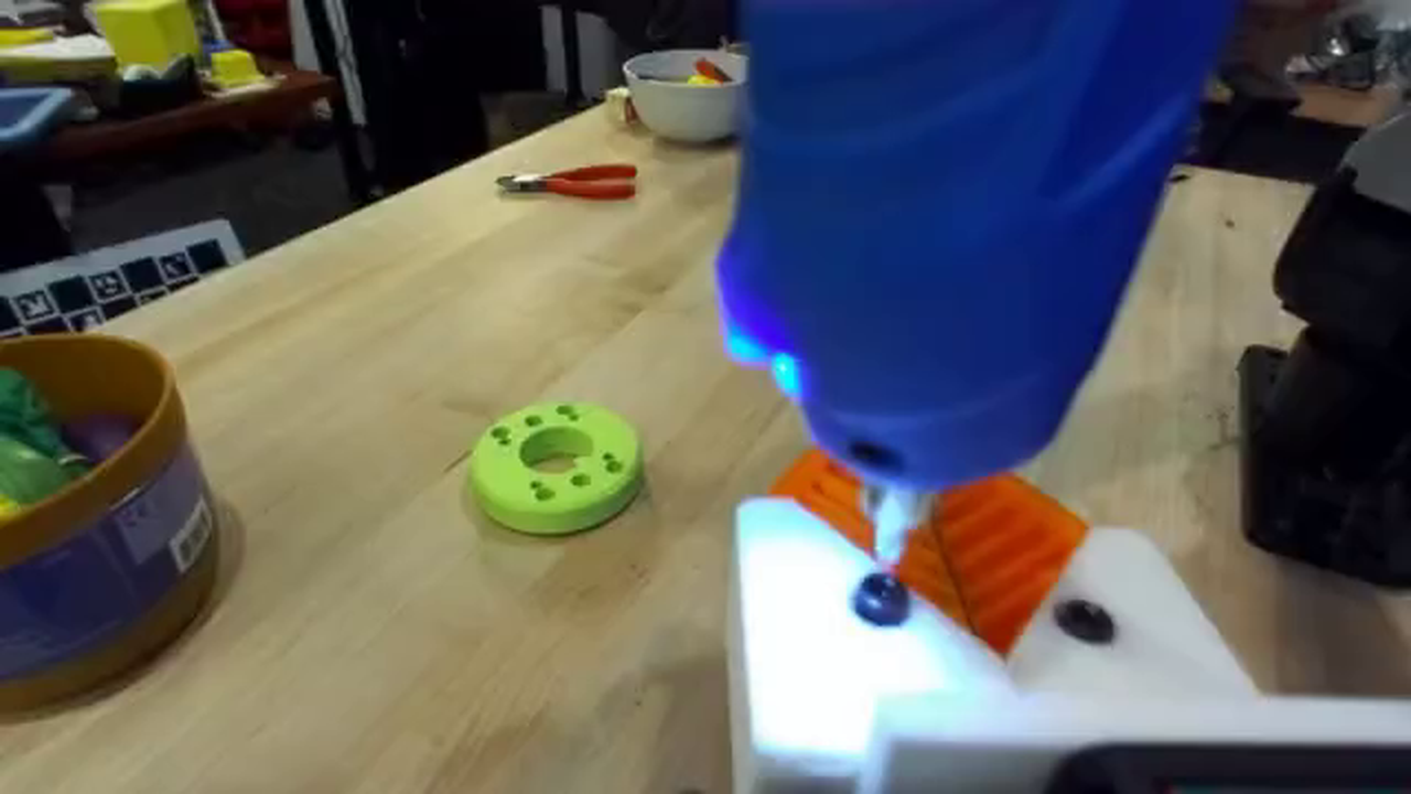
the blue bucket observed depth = 29.1 cm
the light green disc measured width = 8.9 cm
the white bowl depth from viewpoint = 80.9 cm
